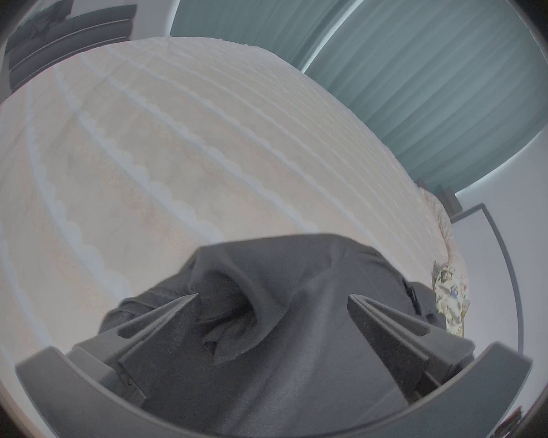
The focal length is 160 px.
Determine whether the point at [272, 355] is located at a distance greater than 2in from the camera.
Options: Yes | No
Yes
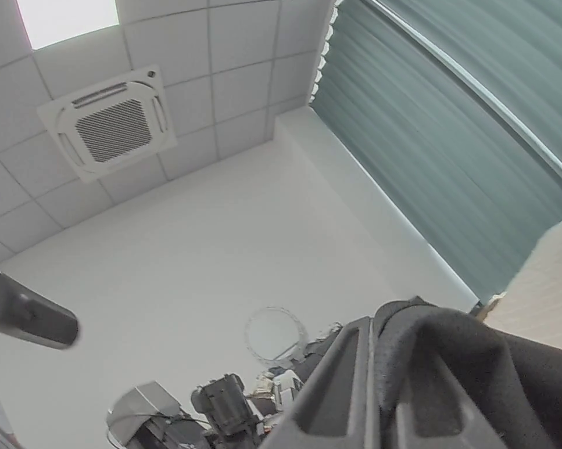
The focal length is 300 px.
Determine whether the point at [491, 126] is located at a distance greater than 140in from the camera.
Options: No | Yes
No
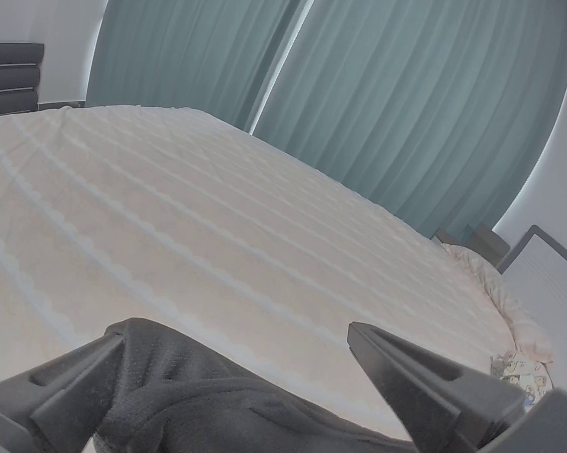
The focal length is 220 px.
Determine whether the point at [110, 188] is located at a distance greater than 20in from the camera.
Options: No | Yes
No
